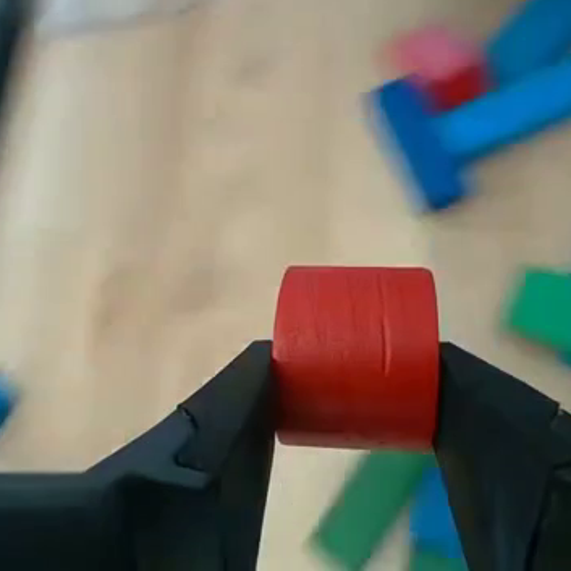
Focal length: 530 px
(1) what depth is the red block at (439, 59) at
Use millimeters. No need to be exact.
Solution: About 259 mm
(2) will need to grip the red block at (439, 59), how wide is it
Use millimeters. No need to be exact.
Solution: About 32 mm
